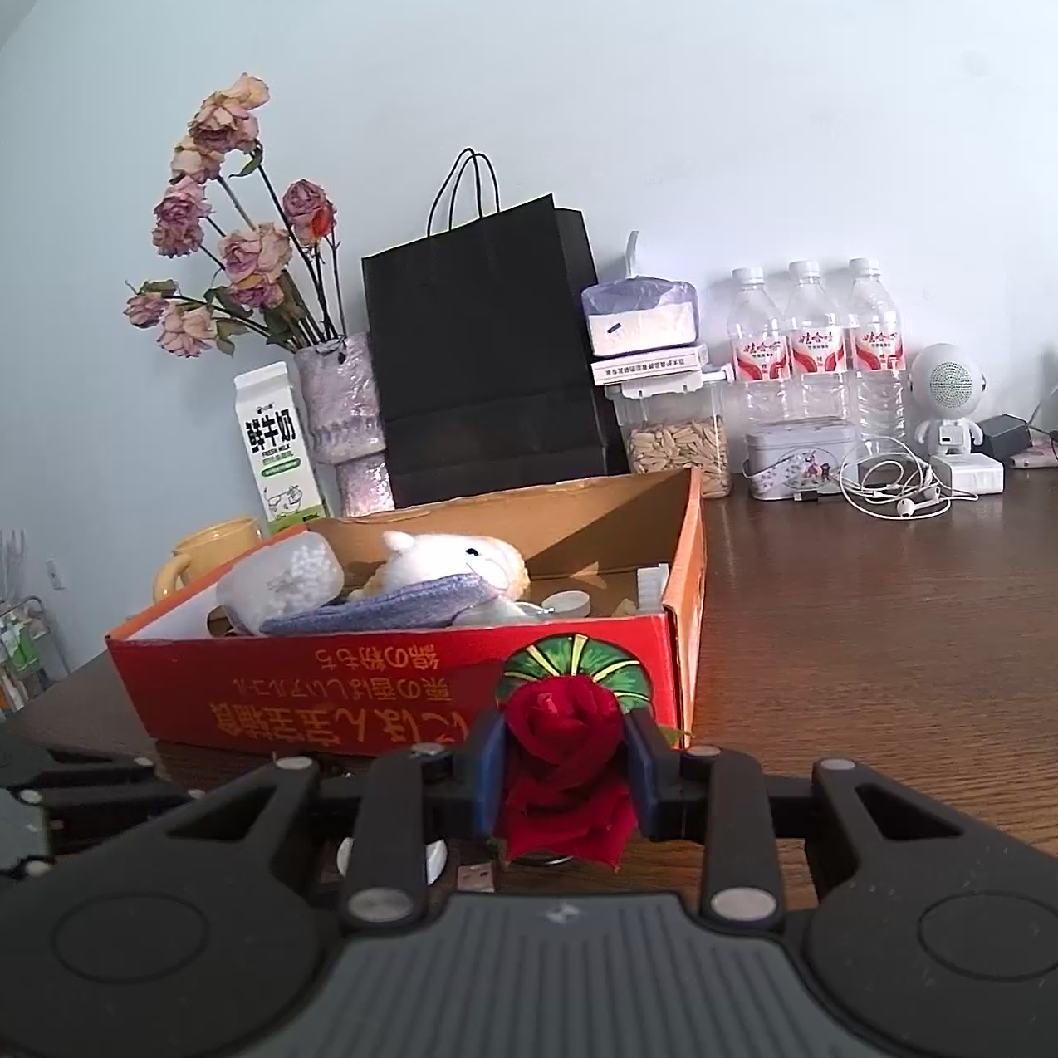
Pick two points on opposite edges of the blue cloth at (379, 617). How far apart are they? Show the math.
True size ≈ 8.4 cm
Edges: (301, 636), (496, 589)
Apparent size = sqrt((496 - 301)^2 + (636 - 589)^2) = 201 px
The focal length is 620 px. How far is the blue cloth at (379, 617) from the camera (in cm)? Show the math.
Distance = focal length * true size / apparent size = 620 * 8.4 / 201 = 25.9 cm
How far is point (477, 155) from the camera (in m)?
0.595
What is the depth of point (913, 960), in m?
0.043
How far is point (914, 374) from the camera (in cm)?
54.3
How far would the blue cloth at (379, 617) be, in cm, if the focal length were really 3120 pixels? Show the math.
Distance = focal length * true size / apparent size = 3120 * 8.4 / 201 = 130.4 cm
